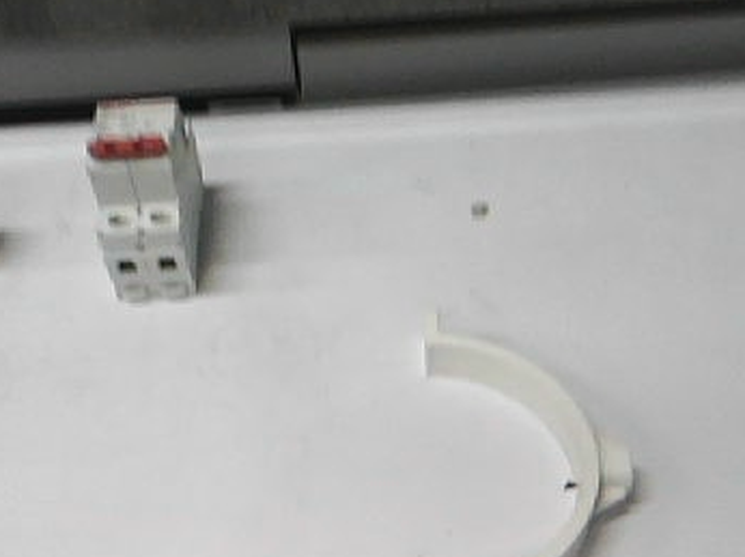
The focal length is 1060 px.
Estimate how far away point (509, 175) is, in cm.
50.9
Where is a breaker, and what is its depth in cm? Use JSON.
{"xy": [143, 149], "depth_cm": 42.9}
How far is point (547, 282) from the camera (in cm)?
46.1
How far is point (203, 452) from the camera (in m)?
0.417
